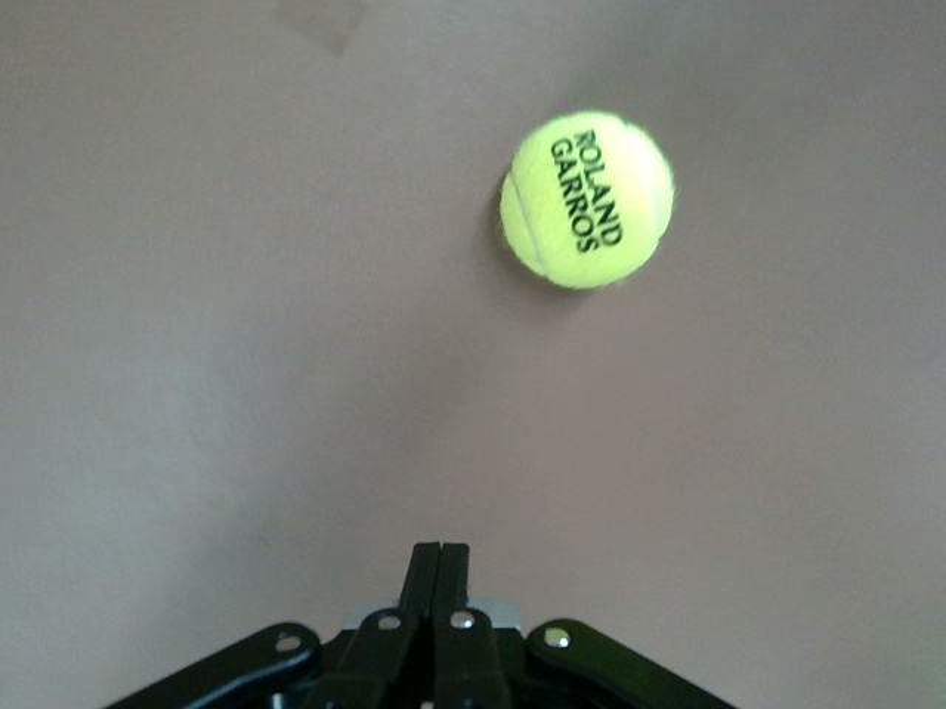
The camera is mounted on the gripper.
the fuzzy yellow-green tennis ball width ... 6 cm
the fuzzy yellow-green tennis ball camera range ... 21 cm
